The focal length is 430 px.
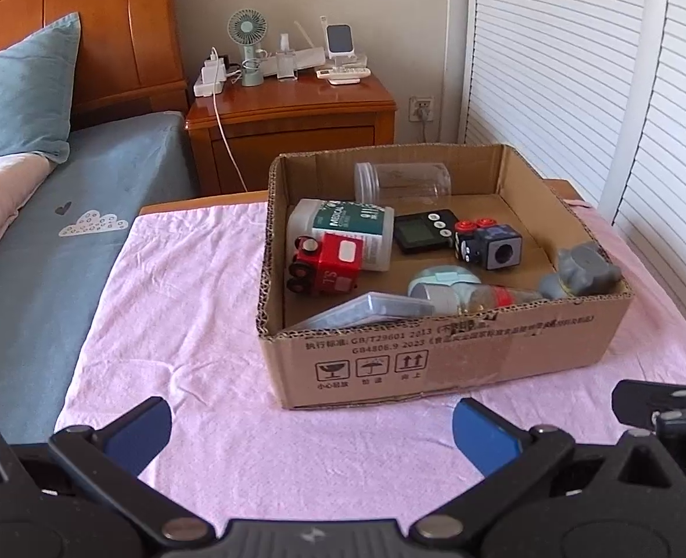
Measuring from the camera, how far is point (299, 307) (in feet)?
1.093

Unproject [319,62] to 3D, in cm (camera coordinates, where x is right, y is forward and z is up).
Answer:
(-5.5, 107.2, 58.7)

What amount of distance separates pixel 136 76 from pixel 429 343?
1.053 meters

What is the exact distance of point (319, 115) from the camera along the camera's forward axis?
0.913 metres

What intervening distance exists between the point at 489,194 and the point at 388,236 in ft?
0.668

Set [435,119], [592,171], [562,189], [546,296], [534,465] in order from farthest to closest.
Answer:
[435,119], [592,171], [562,189], [546,296], [534,465]

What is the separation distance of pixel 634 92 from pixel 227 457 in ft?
2.426

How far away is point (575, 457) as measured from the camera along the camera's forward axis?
8.1cm

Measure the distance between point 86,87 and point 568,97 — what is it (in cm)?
115.9

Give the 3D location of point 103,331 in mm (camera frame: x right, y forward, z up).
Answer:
(-210, 338, -45)

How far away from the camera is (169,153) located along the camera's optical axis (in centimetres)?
82.6

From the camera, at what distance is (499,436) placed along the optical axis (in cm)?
10.4

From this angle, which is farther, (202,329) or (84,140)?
(84,140)

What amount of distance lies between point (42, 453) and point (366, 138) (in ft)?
3.217

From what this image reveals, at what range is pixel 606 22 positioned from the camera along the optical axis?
1.879 ft

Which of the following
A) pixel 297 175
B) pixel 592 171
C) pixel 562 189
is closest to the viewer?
pixel 297 175

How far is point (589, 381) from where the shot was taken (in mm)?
291

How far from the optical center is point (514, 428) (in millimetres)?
102

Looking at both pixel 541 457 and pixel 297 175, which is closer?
pixel 541 457

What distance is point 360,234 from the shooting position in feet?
1.088

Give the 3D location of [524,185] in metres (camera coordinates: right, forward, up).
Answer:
(0.185, 0.408, 0.095)

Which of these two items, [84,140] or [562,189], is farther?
[84,140]

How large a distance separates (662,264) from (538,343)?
0.477 meters
